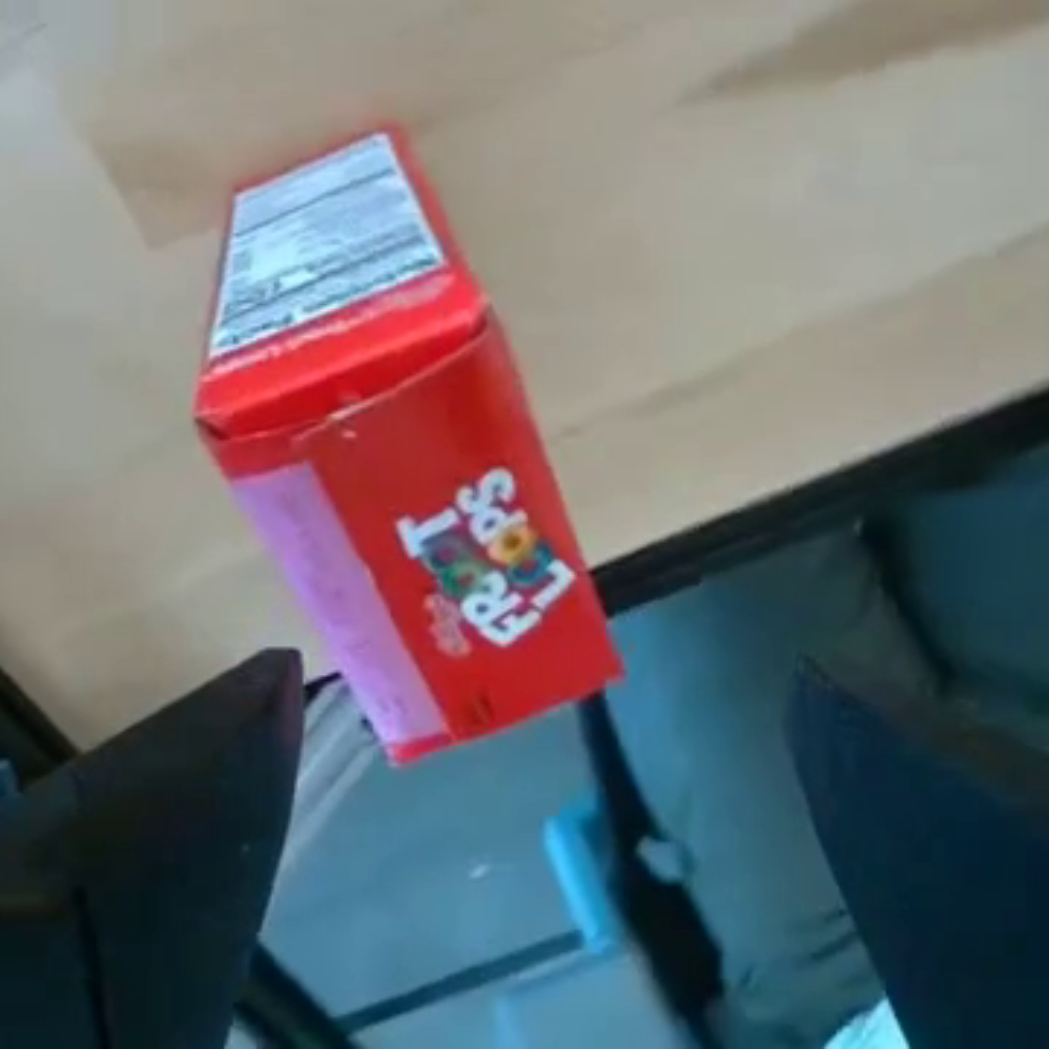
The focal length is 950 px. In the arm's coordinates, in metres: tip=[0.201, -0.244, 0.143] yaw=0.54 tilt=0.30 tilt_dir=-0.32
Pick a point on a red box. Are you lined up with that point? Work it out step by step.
Red box: at (412, 438)
Spot straight below the gripper: (495, 536)
Gap right in the image ~ -0.011 m
Gap up in the image ~ 0.016 m
Image right, in the arm's axes = (cos(yaw), sin(yaw)) = (cos(0.54), sin(0.54)) = (0.858, 0.514)
Image up, in the arm's axes = (-sin(yaw), cos(yaw)) = (-0.514, 0.858)
Move = gap right * image right + gap up * image up = -0.011 * (0.858, 0.514) + 0.016 * (-0.514, 0.858) = (-0.018, 0.008) m
New position = tip + move = (0.201, -0.244) + (-0.018, 0.008) = (0.183, -0.236) m
Distance to move = sqrt((-0.018)**2 + 0.008**2) = 0.01970 m
Lined up (within 0.02 m)? 0.01970 < 0.02, so yes
